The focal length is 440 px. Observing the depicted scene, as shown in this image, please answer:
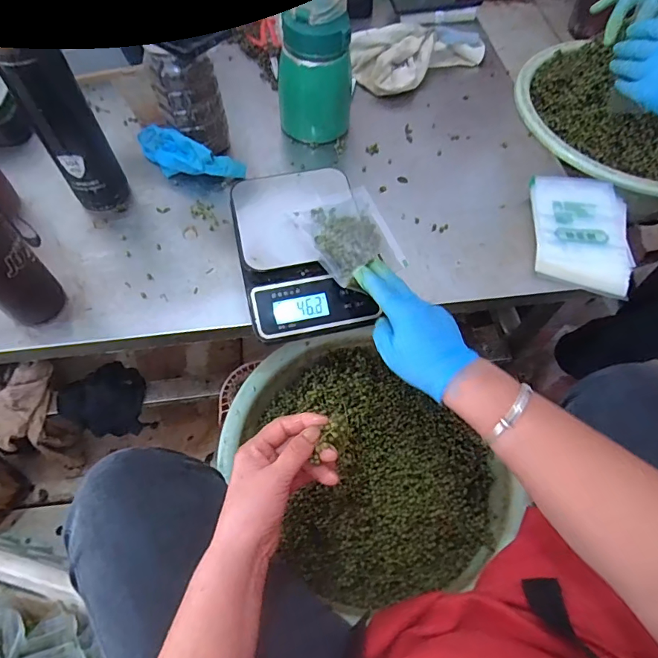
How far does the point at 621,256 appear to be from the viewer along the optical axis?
54.1 centimetres

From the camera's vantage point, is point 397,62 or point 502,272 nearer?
point 502,272

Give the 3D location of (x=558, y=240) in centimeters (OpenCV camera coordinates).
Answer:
(28.7, -11.0, 55.0)

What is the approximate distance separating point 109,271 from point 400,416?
0.42 m

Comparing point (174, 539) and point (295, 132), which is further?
point (295, 132)

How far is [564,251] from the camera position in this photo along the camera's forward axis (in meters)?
0.54

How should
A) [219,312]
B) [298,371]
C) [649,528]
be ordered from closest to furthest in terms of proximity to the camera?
[649,528] → [219,312] → [298,371]

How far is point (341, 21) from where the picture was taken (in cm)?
55.4

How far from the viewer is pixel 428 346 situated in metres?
0.39

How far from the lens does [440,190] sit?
0.62 m

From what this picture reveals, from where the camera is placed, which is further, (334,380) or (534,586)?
(334,380)

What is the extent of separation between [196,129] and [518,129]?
1.567 feet

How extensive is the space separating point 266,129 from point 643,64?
0.50 meters

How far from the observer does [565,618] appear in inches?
14.92

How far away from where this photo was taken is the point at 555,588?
397 mm

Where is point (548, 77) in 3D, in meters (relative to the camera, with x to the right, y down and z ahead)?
(0.371, -0.425, 0.744)

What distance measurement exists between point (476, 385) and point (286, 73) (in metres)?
0.51

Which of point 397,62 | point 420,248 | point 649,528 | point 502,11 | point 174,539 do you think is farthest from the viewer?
point 502,11

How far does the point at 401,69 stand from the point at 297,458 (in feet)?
2.10

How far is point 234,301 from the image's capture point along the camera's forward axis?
516 mm

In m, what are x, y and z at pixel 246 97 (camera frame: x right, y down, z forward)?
(-0.135, -0.378, 0.720)

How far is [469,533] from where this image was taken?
1.770 ft

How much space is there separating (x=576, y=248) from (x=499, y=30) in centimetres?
152.2
